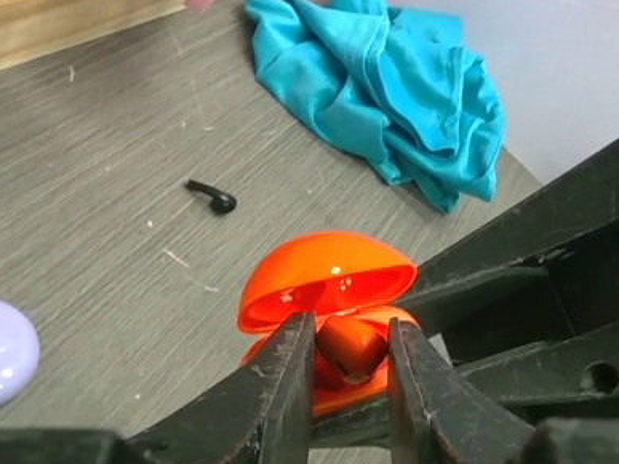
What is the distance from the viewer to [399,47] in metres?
0.513

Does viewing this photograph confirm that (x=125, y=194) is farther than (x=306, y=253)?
Yes

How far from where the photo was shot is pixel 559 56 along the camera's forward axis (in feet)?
1.980

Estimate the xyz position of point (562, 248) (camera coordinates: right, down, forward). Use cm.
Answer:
(7.3, 0.5, 17.7)

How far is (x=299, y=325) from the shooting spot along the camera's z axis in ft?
0.445

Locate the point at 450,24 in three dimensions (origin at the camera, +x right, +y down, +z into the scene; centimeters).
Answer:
(13.3, -19.5, 58.9)

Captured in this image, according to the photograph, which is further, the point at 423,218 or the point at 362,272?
the point at 423,218

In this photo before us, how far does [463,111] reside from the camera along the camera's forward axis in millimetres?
515

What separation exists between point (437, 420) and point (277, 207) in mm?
346

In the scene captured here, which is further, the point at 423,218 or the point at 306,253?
the point at 423,218

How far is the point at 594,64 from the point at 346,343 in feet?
1.798

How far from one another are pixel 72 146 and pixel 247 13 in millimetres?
222

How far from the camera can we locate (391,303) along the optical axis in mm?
172

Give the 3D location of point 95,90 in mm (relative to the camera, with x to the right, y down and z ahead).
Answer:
(-132, -87, 401)

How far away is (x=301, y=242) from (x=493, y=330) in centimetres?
9.1

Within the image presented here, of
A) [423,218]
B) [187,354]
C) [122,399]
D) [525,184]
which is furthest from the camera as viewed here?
[525,184]

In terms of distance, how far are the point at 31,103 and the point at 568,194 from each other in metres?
0.311

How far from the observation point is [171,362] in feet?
1.069

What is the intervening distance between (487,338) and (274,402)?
0.134m

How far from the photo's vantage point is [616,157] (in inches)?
6.72

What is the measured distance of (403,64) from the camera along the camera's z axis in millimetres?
510

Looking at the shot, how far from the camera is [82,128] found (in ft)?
1.248

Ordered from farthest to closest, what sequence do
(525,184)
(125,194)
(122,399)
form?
(525,184)
(125,194)
(122,399)
